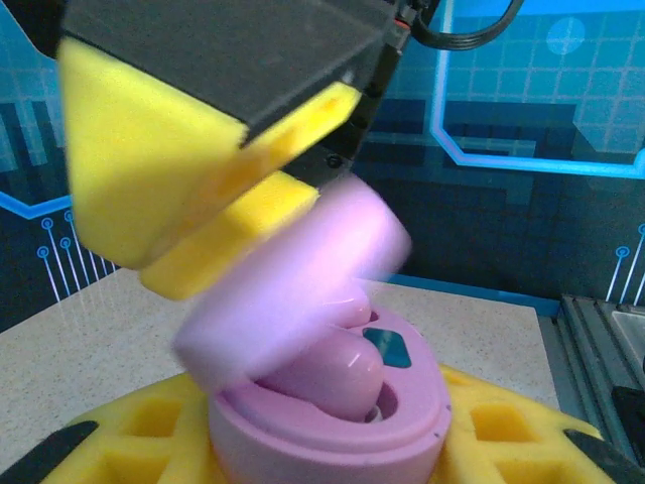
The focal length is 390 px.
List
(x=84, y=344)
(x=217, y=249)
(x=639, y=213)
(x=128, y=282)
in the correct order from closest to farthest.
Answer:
(x=217, y=249) < (x=84, y=344) < (x=639, y=213) < (x=128, y=282)

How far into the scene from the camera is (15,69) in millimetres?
516

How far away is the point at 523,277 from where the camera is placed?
2.089ft

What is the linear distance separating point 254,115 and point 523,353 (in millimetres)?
532

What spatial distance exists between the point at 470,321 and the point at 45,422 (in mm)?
528

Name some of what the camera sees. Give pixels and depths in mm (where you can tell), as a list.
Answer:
- pink charging case (333,425): 51 mm
- lid (293,292)

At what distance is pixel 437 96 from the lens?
0.59m

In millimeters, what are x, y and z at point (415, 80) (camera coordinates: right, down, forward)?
(141, -243, 590)

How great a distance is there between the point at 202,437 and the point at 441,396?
0.04 metres

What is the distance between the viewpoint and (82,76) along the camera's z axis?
0.06m

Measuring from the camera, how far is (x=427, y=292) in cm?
63.7

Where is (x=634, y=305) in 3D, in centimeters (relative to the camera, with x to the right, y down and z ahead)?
(47.4, 9.7, 59.0)

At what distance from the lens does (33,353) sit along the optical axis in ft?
1.63

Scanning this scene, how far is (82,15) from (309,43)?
3.8 centimetres

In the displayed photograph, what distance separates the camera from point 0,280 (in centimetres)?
53.1

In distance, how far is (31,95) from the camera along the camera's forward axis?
1.767 ft

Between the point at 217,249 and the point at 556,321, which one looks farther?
the point at 556,321

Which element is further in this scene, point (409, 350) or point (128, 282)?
point (128, 282)
